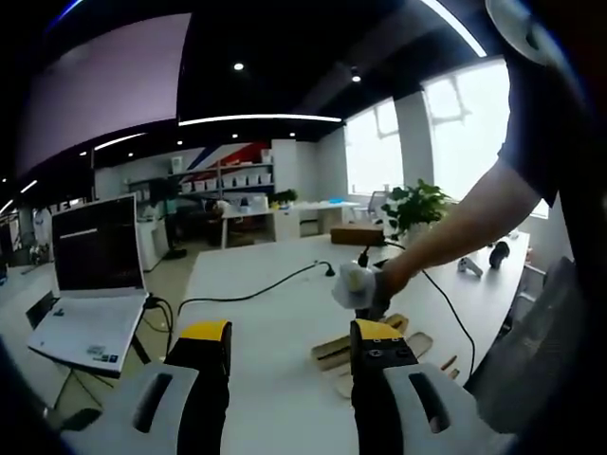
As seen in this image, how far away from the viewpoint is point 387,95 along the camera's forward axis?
302.7 cm

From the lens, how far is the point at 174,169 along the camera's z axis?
499.9 centimetres

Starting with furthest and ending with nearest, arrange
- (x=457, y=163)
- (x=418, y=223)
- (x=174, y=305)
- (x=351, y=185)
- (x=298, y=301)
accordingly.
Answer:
(x=351, y=185)
(x=457, y=163)
(x=174, y=305)
(x=418, y=223)
(x=298, y=301)

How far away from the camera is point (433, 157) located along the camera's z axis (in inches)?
95.89

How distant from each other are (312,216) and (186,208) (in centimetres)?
357.8

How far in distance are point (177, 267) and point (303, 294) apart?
335.9 centimetres

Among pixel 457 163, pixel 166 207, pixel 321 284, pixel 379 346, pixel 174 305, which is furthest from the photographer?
pixel 166 207

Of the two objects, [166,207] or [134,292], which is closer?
[134,292]

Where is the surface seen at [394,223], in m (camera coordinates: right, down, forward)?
(0.534, -0.045, 1.060)

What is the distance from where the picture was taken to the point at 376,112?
358.4 centimetres

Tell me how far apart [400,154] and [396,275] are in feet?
11.694

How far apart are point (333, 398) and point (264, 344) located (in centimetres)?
20.5

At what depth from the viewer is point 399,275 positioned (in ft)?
0.966

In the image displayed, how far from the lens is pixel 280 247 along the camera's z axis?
1.172 metres

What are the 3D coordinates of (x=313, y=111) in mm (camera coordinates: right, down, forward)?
(317, -2902, 4256)

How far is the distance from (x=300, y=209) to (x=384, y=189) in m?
1.859

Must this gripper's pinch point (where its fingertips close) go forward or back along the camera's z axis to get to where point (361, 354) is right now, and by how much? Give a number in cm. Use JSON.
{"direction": "back", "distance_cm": 4.9}

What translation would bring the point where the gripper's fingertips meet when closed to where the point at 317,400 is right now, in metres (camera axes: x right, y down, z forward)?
(0.031, 0.230, 0.119)

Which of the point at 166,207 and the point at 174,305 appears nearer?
the point at 174,305

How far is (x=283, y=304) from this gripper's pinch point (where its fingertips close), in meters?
0.475

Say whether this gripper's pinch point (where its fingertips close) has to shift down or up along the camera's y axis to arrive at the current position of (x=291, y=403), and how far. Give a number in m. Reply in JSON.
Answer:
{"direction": "down", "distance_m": 0.234}

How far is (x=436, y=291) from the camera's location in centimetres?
52.1

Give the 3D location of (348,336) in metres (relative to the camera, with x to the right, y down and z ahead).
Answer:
(0.104, 0.229, 0.383)

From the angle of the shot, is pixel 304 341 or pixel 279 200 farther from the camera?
pixel 279 200

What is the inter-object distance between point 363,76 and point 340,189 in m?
3.111

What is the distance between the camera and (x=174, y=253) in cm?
362.7

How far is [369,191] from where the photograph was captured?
428.7cm
